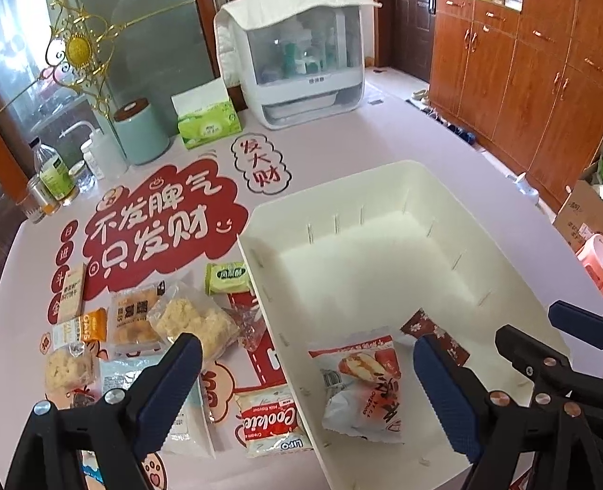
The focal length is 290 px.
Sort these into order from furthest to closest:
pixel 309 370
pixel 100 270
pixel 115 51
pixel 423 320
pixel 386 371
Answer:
pixel 115 51
pixel 100 270
pixel 423 320
pixel 309 370
pixel 386 371

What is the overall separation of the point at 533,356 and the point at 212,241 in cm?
39.6

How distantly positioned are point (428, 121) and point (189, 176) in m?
0.521

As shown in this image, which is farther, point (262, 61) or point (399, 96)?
point (399, 96)

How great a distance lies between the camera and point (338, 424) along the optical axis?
0.665ft

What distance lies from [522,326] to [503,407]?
24.4 centimetres

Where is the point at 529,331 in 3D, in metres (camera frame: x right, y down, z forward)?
(0.232, 0.085, 0.217)

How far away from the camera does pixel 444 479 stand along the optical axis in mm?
188

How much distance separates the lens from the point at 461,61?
4.740 feet

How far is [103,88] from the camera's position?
19.49 inches

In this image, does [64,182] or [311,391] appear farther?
[64,182]

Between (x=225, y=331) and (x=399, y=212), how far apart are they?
0.922 ft

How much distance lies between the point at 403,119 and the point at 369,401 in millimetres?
568

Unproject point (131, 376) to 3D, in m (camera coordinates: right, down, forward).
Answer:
(-0.187, 0.141, 0.253)

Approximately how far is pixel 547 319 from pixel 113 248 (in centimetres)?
60.7

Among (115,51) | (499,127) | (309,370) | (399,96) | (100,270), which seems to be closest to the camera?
(309,370)

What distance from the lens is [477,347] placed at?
0.267m

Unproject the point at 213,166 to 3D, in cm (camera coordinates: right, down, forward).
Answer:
(-16.9, -15.2, 52.6)

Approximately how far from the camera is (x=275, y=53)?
1.488ft

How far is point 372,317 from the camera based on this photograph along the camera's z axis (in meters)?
0.309

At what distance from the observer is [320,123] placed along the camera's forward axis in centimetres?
58.2

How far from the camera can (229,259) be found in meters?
0.383
